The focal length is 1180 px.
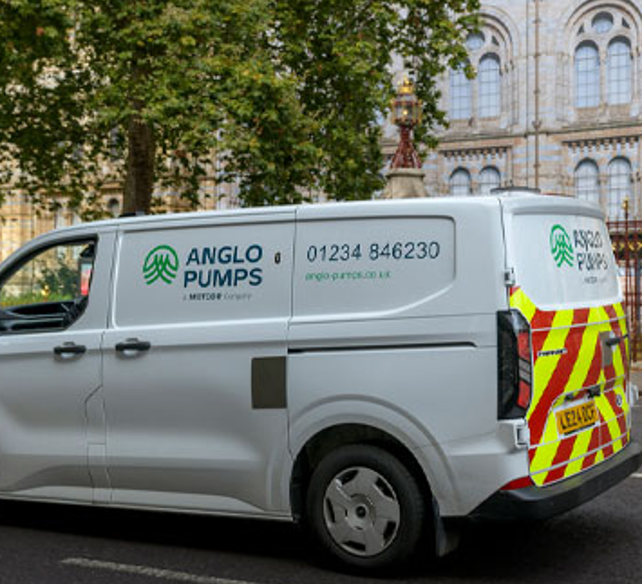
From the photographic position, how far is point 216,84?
22.3 m

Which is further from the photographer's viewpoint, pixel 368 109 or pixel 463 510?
pixel 368 109

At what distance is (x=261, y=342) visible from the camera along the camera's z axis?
21.2 feet

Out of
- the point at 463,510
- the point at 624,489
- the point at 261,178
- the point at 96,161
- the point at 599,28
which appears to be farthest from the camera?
the point at 599,28

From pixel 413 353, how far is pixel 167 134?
19.3m

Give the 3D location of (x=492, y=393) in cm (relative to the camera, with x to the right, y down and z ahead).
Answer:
(83, 49, 582)

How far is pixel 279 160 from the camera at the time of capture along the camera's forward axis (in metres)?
23.8

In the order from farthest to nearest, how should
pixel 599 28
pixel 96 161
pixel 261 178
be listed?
pixel 599 28 > pixel 96 161 > pixel 261 178

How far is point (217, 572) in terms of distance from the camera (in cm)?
640

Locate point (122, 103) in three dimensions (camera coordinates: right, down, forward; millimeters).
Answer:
(-4086, -3862, 23860)

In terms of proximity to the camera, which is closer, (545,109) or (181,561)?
(181,561)

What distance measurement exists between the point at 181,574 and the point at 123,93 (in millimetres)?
18416

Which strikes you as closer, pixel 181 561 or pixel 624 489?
pixel 181 561

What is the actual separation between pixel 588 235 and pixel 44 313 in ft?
12.0

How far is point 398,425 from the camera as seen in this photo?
238 inches

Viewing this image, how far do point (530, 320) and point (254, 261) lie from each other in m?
1.58

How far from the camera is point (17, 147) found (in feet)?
106

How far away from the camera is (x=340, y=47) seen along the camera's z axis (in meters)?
23.8

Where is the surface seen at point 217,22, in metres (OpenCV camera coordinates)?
(-2.01, -5.26, 22.68)

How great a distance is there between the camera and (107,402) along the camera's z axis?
22.8 ft

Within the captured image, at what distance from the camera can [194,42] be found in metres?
22.7

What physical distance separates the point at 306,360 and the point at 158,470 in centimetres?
118

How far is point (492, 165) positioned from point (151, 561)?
55.5 meters
